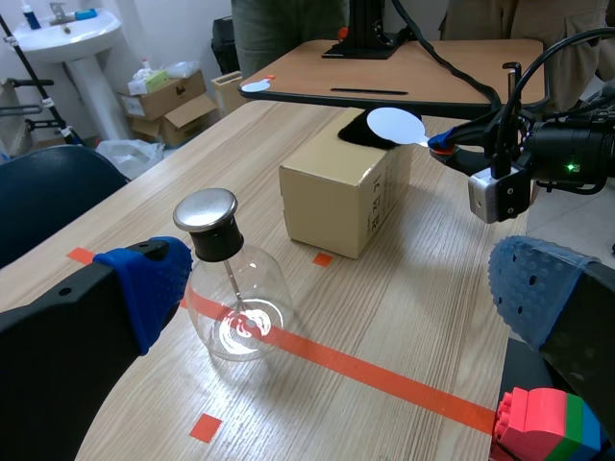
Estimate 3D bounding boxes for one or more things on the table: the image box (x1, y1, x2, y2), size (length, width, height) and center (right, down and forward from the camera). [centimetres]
clear glass bottle: [174, 188, 292, 361]; [7.8, 6.2, 15.3]; [-6.4, 4.9, 32.5] cm

